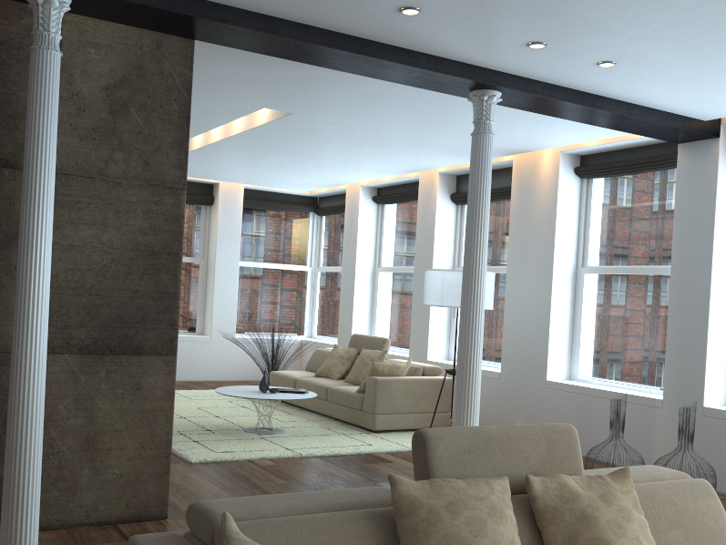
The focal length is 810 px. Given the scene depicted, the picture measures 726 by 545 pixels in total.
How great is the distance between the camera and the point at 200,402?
9.70 metres

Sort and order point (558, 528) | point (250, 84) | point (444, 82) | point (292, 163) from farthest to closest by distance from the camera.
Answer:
point (292, 163) → point (250, 84) → point (444, 82) → point (558, 528)

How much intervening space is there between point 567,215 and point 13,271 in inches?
226

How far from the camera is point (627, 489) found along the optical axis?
320 cm

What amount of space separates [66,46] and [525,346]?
18.6ft

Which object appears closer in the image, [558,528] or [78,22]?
[558,528]

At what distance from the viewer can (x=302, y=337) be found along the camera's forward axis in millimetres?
13256

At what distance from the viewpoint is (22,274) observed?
4.11 m

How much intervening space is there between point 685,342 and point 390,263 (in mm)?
5205

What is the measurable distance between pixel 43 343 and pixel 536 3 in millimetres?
3129

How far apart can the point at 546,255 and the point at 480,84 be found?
326 cm

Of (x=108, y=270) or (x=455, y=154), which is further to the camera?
(x=455, y=154)

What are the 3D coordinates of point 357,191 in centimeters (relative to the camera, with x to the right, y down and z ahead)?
(-8, -116, 1171)

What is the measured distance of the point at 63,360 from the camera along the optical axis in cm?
448

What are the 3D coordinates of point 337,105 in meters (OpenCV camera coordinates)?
(-0.22, -1.39, 6.79)

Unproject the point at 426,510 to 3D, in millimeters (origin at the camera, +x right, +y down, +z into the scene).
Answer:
(212, 794, 2676)

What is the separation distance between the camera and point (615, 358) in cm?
798

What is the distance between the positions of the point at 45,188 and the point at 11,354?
2.90ft

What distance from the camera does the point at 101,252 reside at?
4.59 m

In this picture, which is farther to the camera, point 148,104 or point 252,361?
point 252,361

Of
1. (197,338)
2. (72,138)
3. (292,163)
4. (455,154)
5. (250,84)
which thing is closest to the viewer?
(72,138)

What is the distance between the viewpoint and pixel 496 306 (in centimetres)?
949

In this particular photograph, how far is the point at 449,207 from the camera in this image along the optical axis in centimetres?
1018
